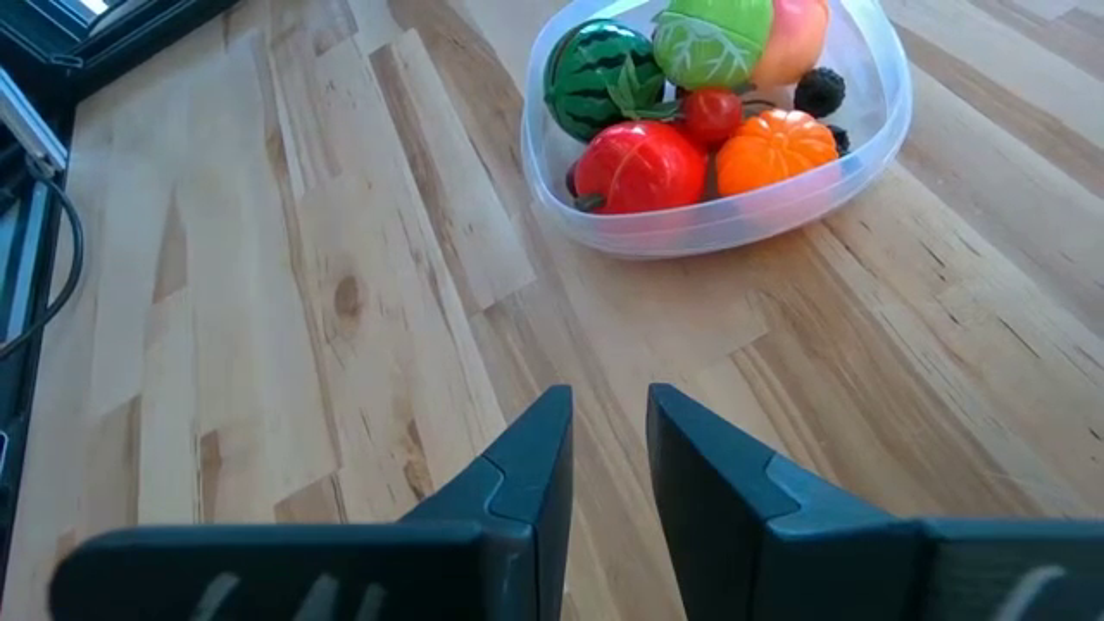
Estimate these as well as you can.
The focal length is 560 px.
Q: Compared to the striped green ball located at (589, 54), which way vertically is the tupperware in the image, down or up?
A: down
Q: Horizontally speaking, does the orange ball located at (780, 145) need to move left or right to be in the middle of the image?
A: left
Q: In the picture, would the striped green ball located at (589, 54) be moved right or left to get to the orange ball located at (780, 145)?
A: right
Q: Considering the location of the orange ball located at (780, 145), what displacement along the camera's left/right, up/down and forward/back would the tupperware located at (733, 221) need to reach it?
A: right 2.3 centimeters, up 3.6 centimeters, forward 0.5 centimeters
